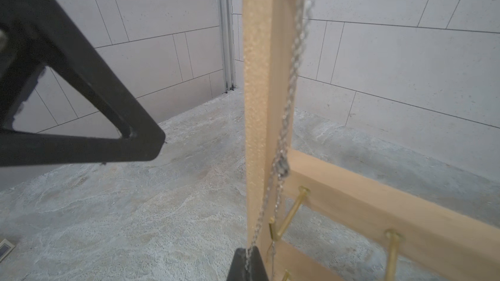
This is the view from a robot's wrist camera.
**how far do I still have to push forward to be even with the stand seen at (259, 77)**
1.9 cm more.

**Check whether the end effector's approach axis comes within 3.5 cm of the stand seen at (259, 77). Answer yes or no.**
no

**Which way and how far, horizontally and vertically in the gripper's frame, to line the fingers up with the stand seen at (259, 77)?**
It's 0.5 cm to the right and 7.4 cm up in the gripper's frame.

